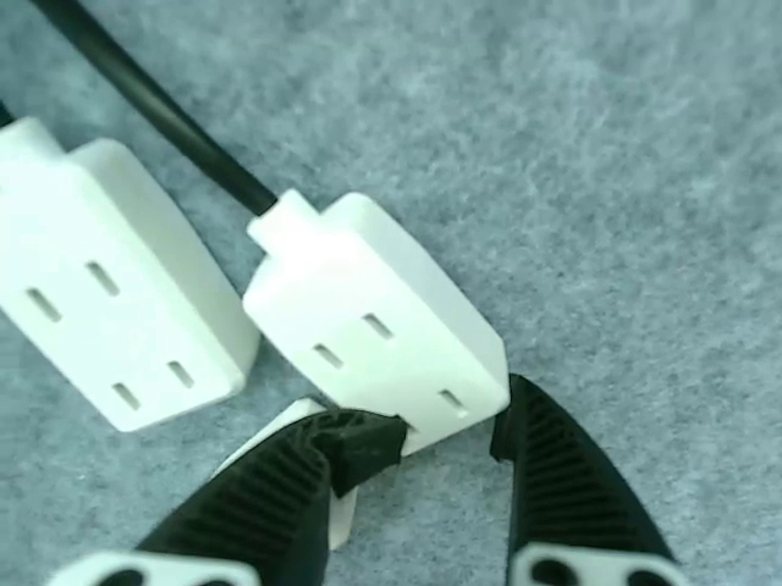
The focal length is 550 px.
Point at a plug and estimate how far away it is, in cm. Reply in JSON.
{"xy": [351, 299], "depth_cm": 12.3}
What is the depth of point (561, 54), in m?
0.131
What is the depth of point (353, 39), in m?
0.128
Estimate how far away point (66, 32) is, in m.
0.120
